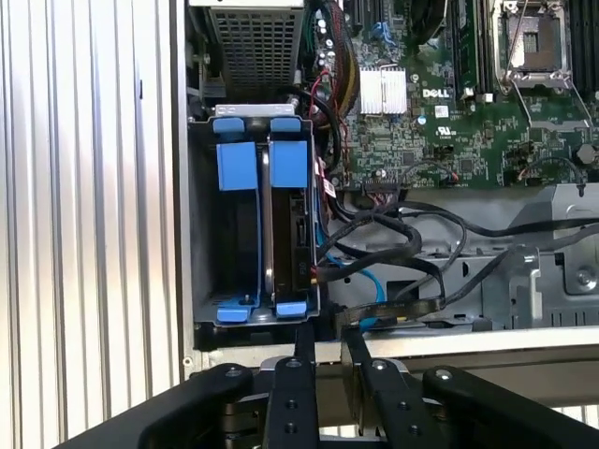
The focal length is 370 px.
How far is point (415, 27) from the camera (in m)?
0.331
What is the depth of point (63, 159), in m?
0.341
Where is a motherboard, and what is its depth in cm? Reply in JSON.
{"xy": [485, 114], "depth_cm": 36.1}
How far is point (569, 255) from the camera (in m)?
0.279
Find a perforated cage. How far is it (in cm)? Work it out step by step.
Pixel: (258, 39)
Edges: (222, 51), (298, 51)
Span in pixels = 298 − 222 = 76 px
Physical span ≈ 5.0 cm
Depth = focal length × physical span / span in pixels = 370 × 5.0 / 76 = 24.3 cm
